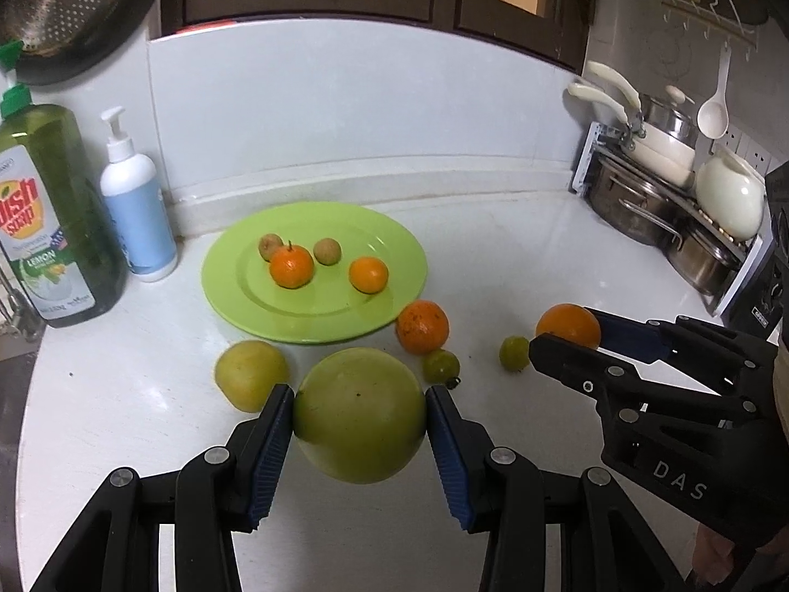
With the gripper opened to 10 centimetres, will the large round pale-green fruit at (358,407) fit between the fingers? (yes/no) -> Yes
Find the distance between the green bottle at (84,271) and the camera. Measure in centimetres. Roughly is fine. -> Approx. 24 centimetres
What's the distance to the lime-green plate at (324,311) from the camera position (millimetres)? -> Approx. 290 millimetres
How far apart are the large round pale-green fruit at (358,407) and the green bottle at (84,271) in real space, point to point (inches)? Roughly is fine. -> Approx. 12 inches
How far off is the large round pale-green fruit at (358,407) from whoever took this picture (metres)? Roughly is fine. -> Approx. 0.10 metres
